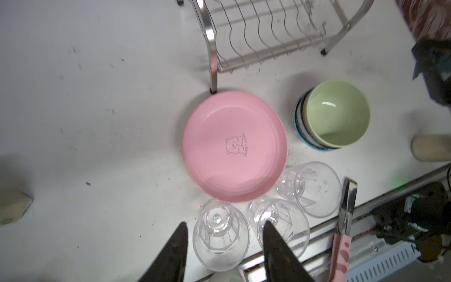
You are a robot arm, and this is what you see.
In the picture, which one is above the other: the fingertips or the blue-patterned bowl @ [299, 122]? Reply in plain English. In the picture, the blue-patterned bowl @ [299, 122] is above the fingertips.
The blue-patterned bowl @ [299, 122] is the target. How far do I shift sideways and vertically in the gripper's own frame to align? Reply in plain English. The alignment correction needed for the blue-patterned bowl @ [299, 122] in the gripper's frame is 14.5 cm to the right and 2.4 cm down.
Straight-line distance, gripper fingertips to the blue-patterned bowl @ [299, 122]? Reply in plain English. The straight-line distance between the gripper tips and the blue-patterned bowl @ [299, 122] is 26.3 cm.
